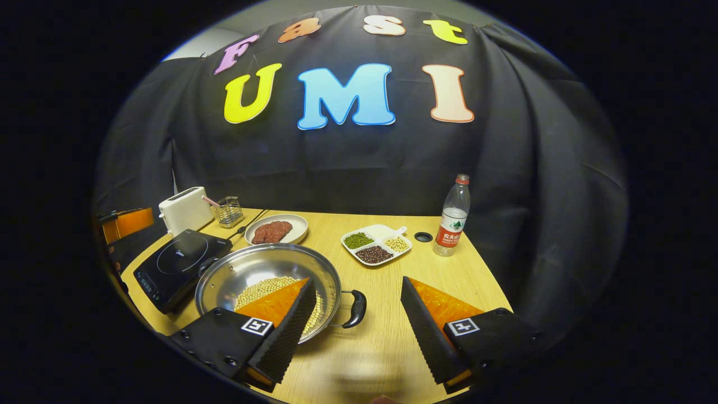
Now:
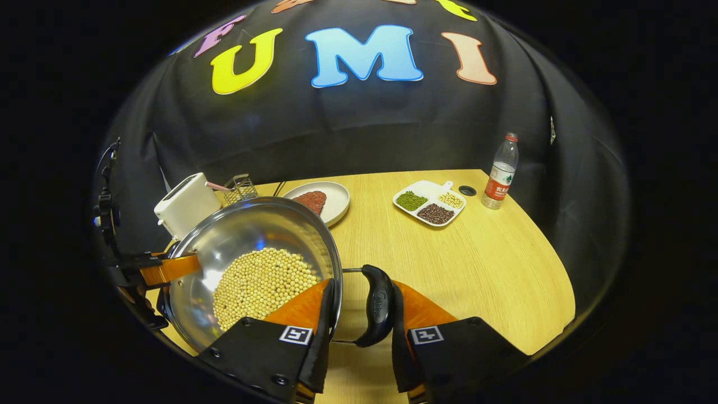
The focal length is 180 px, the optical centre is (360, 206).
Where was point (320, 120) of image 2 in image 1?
[301, 161]
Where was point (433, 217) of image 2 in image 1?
[370, 257]
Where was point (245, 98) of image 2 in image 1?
[247, 129]
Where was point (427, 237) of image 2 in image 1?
[356, 273]
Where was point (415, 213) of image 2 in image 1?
[354, 252]
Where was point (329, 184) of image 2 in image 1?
[296, 217]
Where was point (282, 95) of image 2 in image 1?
[275, 133]
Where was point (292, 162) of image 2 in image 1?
[276, 193]
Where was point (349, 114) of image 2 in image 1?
[326, 157]
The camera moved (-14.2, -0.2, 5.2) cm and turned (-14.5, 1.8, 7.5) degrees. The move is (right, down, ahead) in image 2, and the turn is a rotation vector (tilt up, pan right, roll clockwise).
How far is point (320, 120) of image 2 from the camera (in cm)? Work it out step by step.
Match in image 1: (301, 161)
Lens distortion: too large to triangulate
Estimated depth ≈ 50.3 cm
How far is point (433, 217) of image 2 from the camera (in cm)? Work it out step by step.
Match in image 1: (370, 257)
Lens distortion: too large to triangulate
Estimated depth ≈ 37.2 cm
